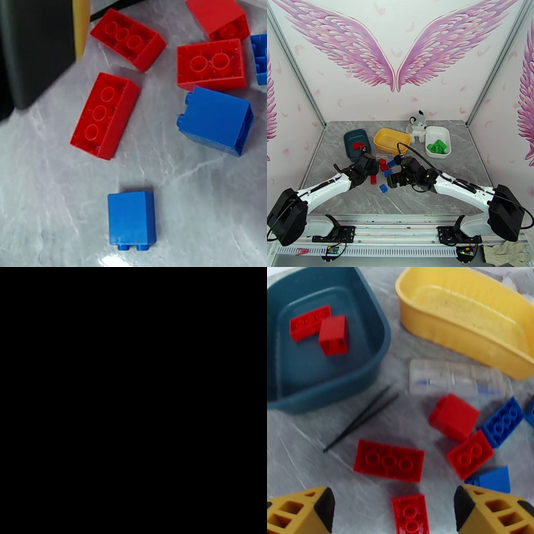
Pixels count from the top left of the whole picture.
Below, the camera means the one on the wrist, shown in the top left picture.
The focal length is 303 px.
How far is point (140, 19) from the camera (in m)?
0.259
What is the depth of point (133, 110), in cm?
24.3
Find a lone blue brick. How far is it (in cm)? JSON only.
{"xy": [132, 217], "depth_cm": 21.0}
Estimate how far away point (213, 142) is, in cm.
18.3
